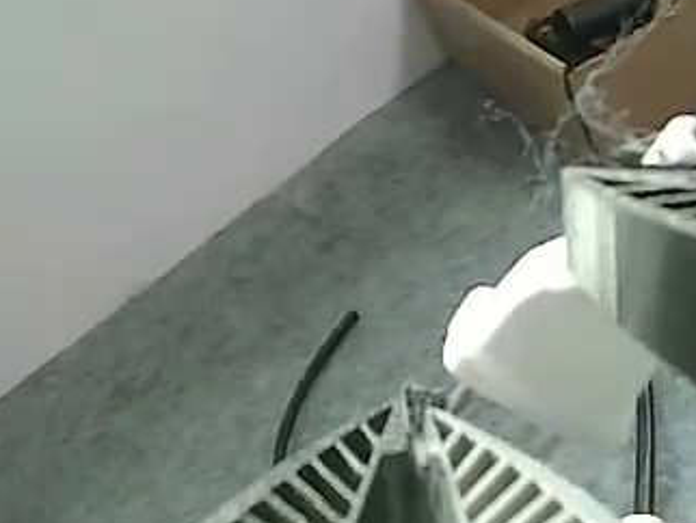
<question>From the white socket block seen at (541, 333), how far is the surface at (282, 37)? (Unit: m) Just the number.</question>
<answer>0.357</answer>
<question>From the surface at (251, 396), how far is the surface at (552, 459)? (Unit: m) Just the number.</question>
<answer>0.136</answer>
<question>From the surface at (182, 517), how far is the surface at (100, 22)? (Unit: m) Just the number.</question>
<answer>0.204</answer>
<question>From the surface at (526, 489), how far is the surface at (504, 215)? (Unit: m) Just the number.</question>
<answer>0.293</answer>
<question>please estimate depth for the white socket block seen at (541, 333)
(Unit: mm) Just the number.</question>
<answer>117</answer>
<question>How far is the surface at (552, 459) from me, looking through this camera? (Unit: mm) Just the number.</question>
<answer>293</answer>
